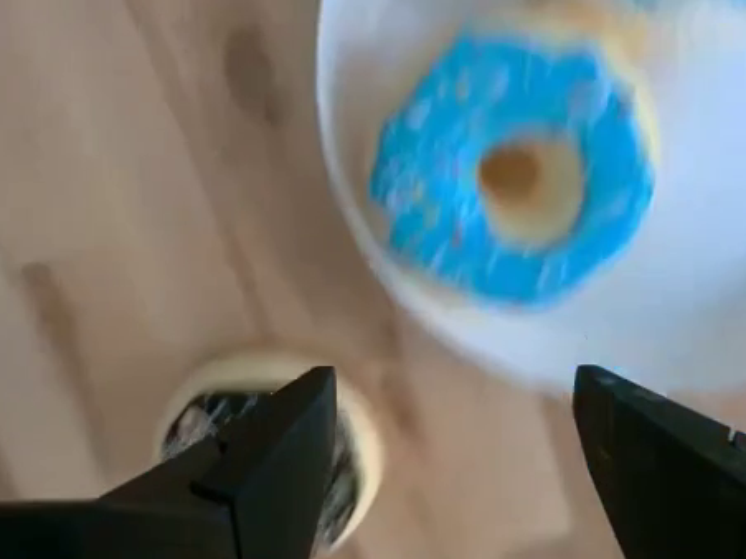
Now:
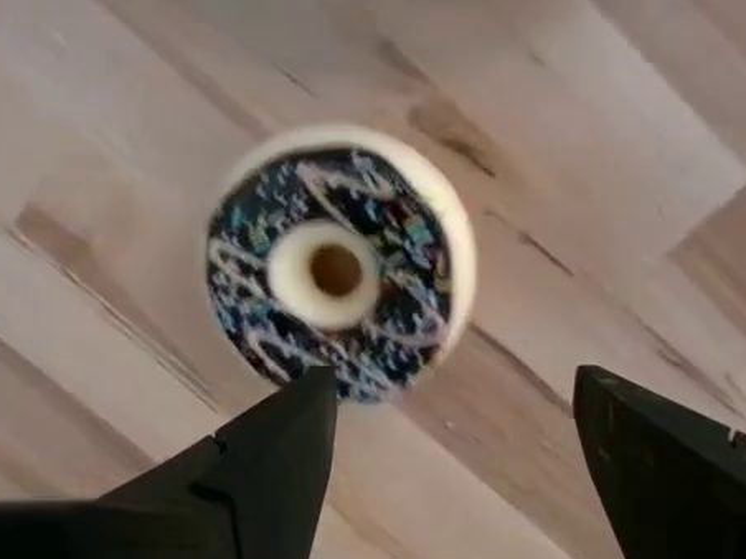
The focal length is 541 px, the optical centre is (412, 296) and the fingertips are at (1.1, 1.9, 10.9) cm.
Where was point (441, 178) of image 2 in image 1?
[379, 440]
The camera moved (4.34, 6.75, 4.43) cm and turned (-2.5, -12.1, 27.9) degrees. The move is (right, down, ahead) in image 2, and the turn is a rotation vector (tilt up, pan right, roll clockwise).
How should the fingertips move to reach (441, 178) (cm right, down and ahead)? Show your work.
Same point in image 1: (379, 440)
Lens distortion: small
With the camera's turn undone = (379, 440) rotated by (2.5, 12.1, -27.9) degrees = (556, 390)
Disparity in y = 390 - 178 = 212 px
Pixels from centre = 390 - 296 = 94 px
Depth = (focal length * move down - pixels from centre * move ahead) / disparity = (541 * 6.75 - 94 * 4.43) / 212 = (3651.75 - 416.42) / 212 = 3235.33 / 212 = 15.3 cm
Right of the camera = (x - centre x) * depth / focal length = (441 - 412) * 15.3 / 541 = 0.8 cm
Down from the camera = (y - centre y) * depth / focal length = (178 - 296) * 15.3 / 541 = -3.3 cm
Offset = (right, down, depth) - fingertips = (0.8, -3.3, 15.3) - (1.1, 1.9, 10.9) = (-0.3, -5.2, 4.4) cm
Between the fingers? no
